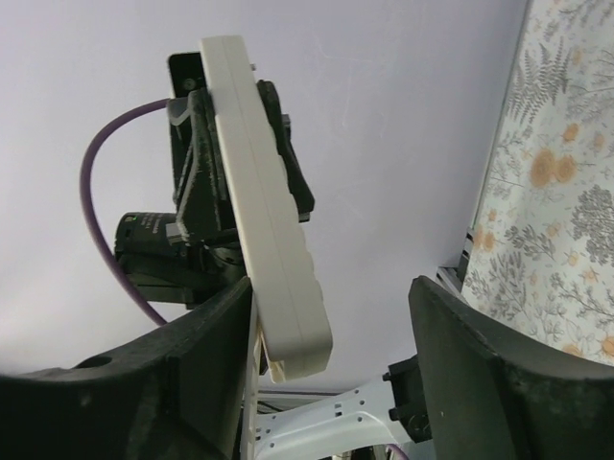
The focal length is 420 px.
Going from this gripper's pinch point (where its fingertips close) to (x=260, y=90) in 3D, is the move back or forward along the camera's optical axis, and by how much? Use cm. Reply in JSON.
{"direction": "forward", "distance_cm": 2.0}

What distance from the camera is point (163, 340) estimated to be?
0.297 ft

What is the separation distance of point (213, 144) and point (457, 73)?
0.578 m

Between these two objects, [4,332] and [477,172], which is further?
[4,332]

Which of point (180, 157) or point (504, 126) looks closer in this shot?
point (180, 157)

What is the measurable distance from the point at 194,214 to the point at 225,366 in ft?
0.372

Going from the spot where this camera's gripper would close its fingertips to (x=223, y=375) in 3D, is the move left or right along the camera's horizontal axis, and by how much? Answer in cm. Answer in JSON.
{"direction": "left", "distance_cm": 3.1}

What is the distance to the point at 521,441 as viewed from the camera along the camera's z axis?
0.197 ft

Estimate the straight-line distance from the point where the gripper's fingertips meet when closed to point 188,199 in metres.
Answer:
0.089

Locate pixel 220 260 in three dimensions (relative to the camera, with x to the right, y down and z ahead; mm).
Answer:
(-62, 22, 303)

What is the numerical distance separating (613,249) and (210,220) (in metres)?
0.351

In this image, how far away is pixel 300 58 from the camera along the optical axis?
0.625m

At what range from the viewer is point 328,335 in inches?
4.64

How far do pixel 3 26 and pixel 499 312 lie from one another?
2.559 feet

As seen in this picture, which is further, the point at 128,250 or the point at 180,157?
the point at 128,250

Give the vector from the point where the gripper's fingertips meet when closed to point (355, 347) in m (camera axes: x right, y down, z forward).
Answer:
(0.085, 0.209, 0.654)

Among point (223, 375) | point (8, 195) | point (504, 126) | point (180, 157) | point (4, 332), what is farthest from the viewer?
point (4, 332)

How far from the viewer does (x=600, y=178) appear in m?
0.373

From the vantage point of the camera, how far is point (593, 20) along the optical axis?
40.1 centimetres

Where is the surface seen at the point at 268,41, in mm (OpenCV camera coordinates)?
(-56, -277, 616)

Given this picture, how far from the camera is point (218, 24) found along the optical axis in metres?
0.607

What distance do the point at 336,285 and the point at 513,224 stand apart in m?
0.336

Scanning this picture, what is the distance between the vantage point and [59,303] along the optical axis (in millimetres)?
748

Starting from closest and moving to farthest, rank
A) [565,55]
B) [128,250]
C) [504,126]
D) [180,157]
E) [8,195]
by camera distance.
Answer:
1. [180,157]
2. [128,250]
3. [565,55]
4. [504,126]
5. [8,195]

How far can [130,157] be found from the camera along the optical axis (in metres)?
0.667

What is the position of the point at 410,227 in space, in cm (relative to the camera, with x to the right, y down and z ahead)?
(18.3, -0.4, 72.1)

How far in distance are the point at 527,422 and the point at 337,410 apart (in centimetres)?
44.1
